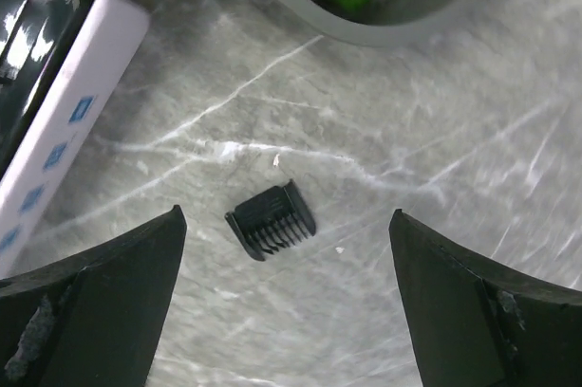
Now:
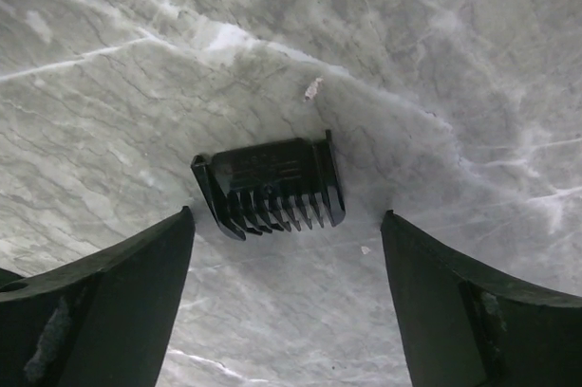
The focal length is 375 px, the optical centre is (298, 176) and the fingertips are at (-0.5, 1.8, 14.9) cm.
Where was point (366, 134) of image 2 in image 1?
[311, 176]
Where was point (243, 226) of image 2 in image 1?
[261, 248]
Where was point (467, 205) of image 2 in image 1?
[385, 202]
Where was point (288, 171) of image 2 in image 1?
[275, 204]
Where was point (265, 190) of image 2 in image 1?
[266, 219]
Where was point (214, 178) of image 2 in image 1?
[238, 220]
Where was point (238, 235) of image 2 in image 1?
[260, 257]
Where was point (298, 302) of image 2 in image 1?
[312, 303]
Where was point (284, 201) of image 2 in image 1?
[279, 223]
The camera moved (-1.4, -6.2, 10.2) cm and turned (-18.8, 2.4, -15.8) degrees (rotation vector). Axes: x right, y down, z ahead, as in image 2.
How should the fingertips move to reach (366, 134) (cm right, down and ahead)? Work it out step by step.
In image 1: (311, 176)
Lens distortion: small
Corrected for the turn = (311, 176) rotated by (18.8, -2.4, 15.8) degrees = (313, 52)
Parallax in y = 52 - 134 = -82 px
Pixels from centre = 52 - 176 = -124 px
Depth = (focal length × move down - pixels from centre × move ahead) / parallax = (375 × (-6.2) - (-124) × 10.2) / (-82) = (-2325 - (-1264.8)) / (-82) = -1060.2 / (-82) = 12.9 cm
Right of the camera = (x - centre x) × depth / focal length = (366 - 298) × 12.9 / 375 = 2.3 cm
Down from the camera = (y - centre y) × depth / focal length = (134 - 176) × 12.9 / 375 = -1.4 cm
From the fingertips = (right, down, depth) - fingertips = (2.3, -1.4, 12.9) - (-0.5, 1.8, 14.9) = (2.8, -3.2, -2.0) cm
Is that point where the fingertips would close? no
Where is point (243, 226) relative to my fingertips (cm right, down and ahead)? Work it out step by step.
In image 1: (261, 248)
Lens distortion: small
Corrected for the turn = (261, 248) rotated by (18.8, -2.4, 15.8) degrees = (244, 110)
Parallax in y = 110 - 226 = -116 px
Pixels from centre = 110 - 176 = -66 px
Depth = (focal length × move down - pixels from centre × move ahead) / parallax = (375 × (-6.2) - (-66) × 10.2) / (-116) = (-2325 - (-673.2)) / (-116) = -1651.8 / (-116) = 14.2 cm
Right of the camera = (x - centre x) × depth / focal length = (243 - 298) × 14.2 / 375 = -2.1 cm
Down from the camera = (y - centre y) × depth / focal length = (226 - 176) × 14.2 / 375 = 1.9 cm
From the fingertips = (right, down, depth) - fingertips = (-2.1, 1.9, 14.2) - (-0.5, 1.8, 14.9) = (-1.6, 0.1, -0.7) cm
Is that point where the fingertips would close? yes
